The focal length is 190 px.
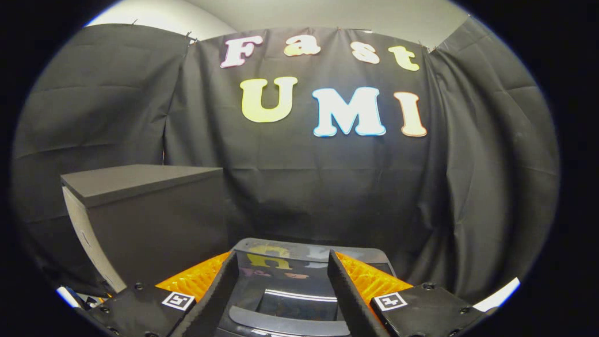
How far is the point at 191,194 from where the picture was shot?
30.2 centimetres

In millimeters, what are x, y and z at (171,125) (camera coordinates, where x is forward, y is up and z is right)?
(910, 312, -755)

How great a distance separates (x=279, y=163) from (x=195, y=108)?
627 millimetres

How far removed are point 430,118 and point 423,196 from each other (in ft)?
1.675

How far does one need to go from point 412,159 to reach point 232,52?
1327mm

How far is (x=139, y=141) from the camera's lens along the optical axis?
75.5 cm

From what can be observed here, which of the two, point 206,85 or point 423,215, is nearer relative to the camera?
point 423,215

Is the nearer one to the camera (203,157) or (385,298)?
(385,298)

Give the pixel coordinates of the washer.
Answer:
(289,317)

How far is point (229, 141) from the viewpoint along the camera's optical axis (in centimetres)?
95.6

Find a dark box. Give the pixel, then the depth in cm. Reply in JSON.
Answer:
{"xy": [145, 219], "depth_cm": 19.3}

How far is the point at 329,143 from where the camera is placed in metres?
0.905

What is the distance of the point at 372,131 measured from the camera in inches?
34.68

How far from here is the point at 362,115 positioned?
88.8cm

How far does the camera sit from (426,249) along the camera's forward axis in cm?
79.1

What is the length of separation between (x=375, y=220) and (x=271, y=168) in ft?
1.996

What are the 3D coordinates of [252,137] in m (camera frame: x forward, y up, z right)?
(0.957, 0.188, -0.242)

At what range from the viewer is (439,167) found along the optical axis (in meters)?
0.793
